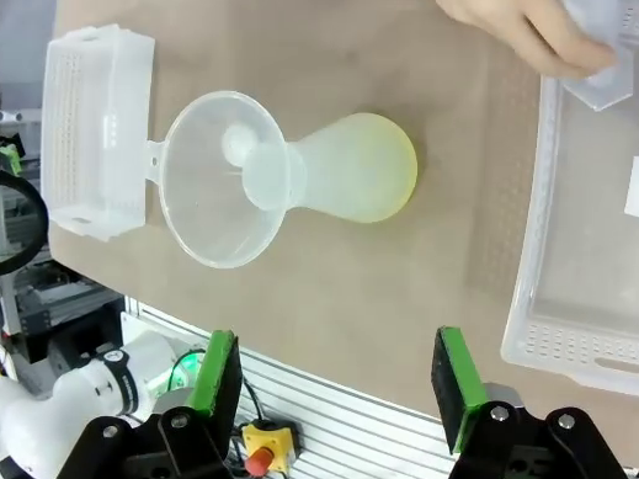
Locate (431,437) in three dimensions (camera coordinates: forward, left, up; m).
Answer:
(0.600, -0.164, -0.292)

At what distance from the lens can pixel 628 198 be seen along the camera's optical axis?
1.043 feet

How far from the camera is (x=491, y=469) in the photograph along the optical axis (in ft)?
0.280

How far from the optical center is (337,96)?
435mm

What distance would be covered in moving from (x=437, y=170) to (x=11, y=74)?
3.359 m

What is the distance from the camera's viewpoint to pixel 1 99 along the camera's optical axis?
8.669ft

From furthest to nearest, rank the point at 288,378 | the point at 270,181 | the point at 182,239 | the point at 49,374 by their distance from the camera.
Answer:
the point at 49,374 → the point at 288,378 → the point at 270,181 → the point at 182,239

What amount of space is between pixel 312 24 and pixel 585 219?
1.087 ft

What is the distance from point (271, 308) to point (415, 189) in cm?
22.6

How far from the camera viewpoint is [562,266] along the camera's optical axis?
35.7 centimetres

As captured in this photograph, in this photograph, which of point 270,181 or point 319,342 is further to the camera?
point 319,342

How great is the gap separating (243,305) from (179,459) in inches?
18.21

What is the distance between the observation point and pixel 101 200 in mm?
675

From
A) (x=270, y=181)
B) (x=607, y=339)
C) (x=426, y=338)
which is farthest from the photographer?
(x=426, y=338)

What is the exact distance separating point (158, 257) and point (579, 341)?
0.540 meters

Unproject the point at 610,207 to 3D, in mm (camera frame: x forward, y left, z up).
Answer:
(328, -250, 27)

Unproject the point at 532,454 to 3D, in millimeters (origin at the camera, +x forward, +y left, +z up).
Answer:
(95, -54, -55)

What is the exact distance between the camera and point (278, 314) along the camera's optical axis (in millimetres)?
522

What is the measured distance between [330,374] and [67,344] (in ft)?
6.269

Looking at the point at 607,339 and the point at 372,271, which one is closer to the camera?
the point at 607,339

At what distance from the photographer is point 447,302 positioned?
418mm

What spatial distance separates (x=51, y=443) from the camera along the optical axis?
1.763 ft

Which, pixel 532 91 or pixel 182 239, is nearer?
pixel 182 239
